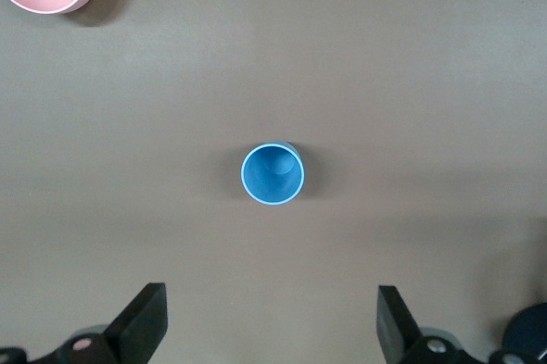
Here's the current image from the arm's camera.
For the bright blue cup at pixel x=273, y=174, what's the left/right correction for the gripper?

left 2.5 centimetres

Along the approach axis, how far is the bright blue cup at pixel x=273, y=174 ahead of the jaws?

about 39.2 centimetres

